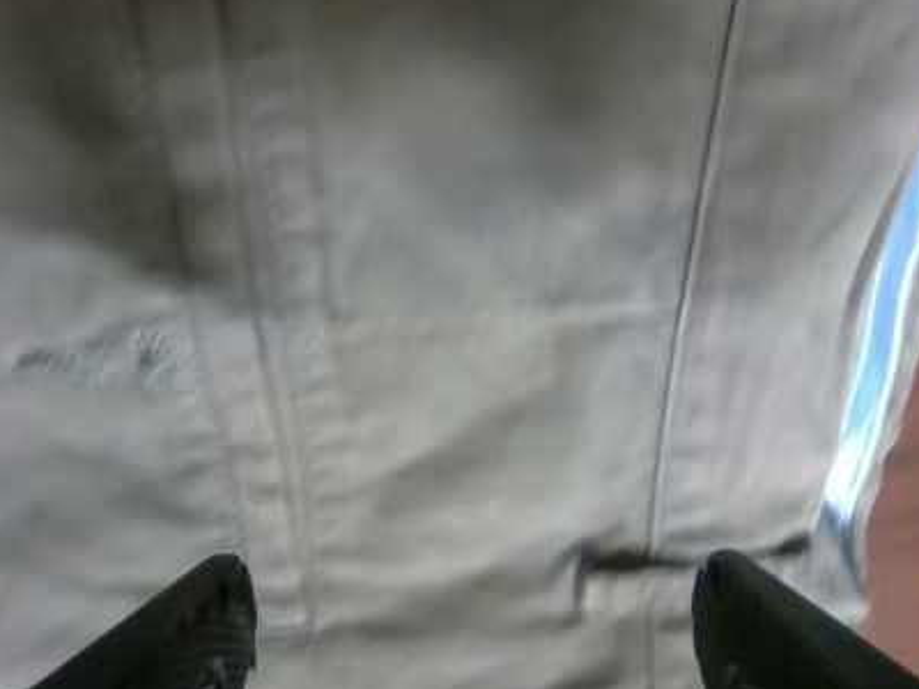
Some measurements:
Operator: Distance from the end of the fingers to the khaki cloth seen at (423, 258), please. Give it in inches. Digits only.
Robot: 2.6
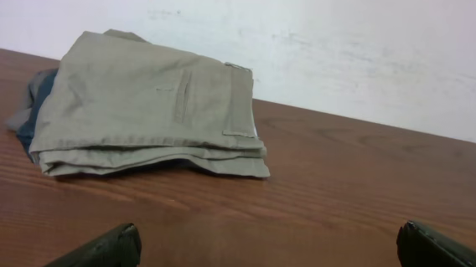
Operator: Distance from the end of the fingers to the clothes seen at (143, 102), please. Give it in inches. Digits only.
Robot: 12.0
